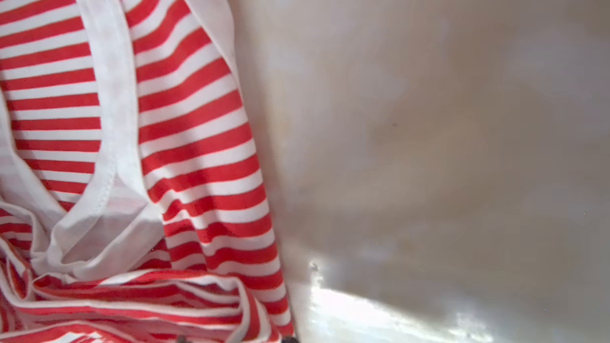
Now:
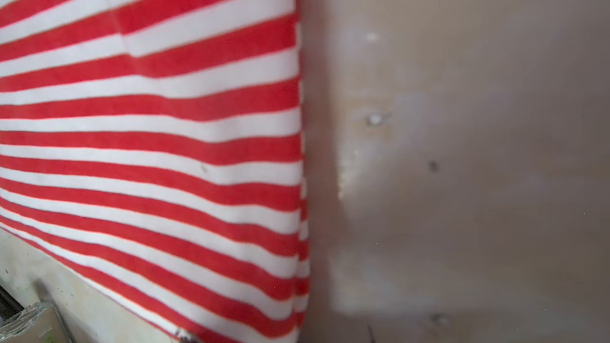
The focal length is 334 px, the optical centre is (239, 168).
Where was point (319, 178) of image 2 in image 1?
out of view
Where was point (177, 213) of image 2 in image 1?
out of view
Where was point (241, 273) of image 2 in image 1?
out of view
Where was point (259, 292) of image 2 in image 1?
out of view
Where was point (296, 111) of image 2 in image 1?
out of view
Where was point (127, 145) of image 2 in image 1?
out of view
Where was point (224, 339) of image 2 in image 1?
out of view
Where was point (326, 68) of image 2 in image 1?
out of view
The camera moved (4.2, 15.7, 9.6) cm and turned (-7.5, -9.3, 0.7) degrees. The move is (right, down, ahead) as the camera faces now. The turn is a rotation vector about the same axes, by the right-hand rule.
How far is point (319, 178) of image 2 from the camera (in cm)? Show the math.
Same point in image 1: out of view, so can't triangulate
Estimated depth ~ 7.1 cm
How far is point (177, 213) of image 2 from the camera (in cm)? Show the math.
Same point in image 1: out of view, so can't triangulate
Estimated depth ~ 9.0 cm
